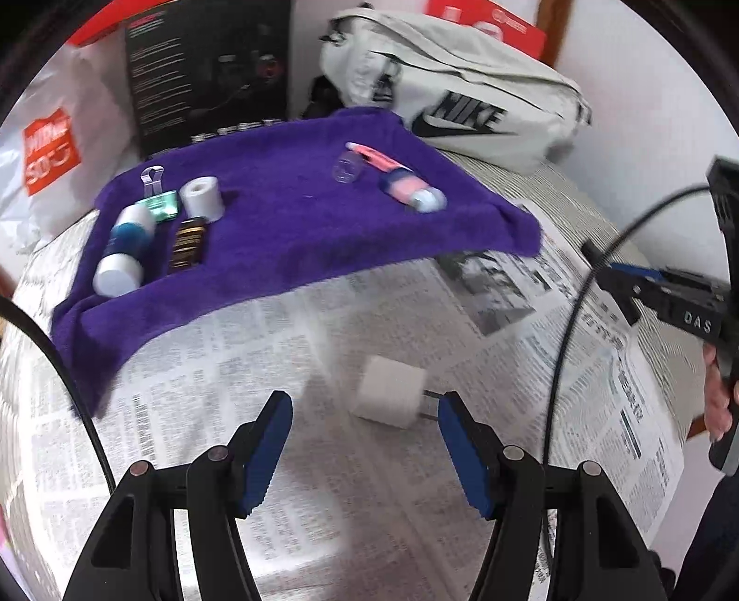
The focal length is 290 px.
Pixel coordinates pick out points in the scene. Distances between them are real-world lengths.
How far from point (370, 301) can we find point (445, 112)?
27.5 centimetres

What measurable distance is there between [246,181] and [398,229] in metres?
0.171

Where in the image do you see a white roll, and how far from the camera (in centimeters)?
[201,197], 18.6 centimeters

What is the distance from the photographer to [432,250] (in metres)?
0.205

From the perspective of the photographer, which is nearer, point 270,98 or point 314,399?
point 314,399

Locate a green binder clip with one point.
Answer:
[157,197]

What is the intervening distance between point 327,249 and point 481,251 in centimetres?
13.4

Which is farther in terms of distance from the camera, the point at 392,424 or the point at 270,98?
the point at 270,98

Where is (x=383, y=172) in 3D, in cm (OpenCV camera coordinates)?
(1.5, -13.1, 27.4)

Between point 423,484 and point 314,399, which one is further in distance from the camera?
point 314,399

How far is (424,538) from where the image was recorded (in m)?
0.098

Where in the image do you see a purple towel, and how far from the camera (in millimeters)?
[286, 222], 213 millimeters

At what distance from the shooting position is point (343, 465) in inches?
4.77

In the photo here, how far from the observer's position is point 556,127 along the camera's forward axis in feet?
0.924

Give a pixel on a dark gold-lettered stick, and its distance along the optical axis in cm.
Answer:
(186,244), 17.6 cm

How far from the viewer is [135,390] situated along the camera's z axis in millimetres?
124

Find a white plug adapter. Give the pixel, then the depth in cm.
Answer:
(391, 391), 12.4 cm

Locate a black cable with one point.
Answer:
(571, 325)

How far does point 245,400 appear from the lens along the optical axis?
0.135 m

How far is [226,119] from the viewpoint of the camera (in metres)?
0.291

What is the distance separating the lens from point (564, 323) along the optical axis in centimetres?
19.1

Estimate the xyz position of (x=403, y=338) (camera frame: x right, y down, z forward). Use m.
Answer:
(0.020, 0.023, 0.169)

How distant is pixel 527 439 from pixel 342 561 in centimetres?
11.8
